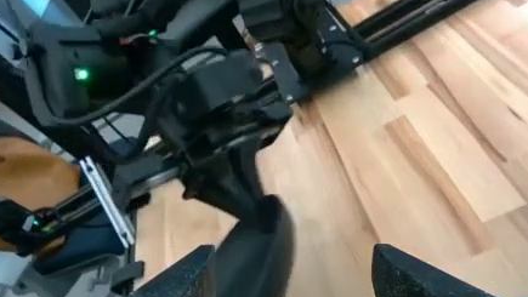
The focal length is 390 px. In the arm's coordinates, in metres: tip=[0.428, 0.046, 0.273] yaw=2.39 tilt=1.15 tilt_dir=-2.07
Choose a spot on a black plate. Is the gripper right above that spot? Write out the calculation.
Black plate: pixel (254, 279)
Spot straight below the gripper: below the picture
Offset right in the picture ≈ -0.091 m
Offset up in the picture ≈ 0.081 m
Picture right, in the arm's axes = (cos(yaw), sin(yaw)) = (cos(2.39), sin(2.39)) = (-0.731, 0.683)
Picture up, in the arm's axes = (-sin(yaw), cos(yaw)) = (-0.683, -0.731)
Move = offset right * picture right + offset up * picture up = -0.091 * (-0.731, 0.683) + 0.081 * (-0.683, -0.731) = (0.011, -0.121) m
New position = tip + move = (0.428, 0.046) + (0.011, -0.121) = (0.439, -0.075) m
Distance to move = sqrt(0.011^2 + (-0.121)^2) = 0.121 m
Lined up (within 0.02 m)? 0.121 >= 0.02, so no
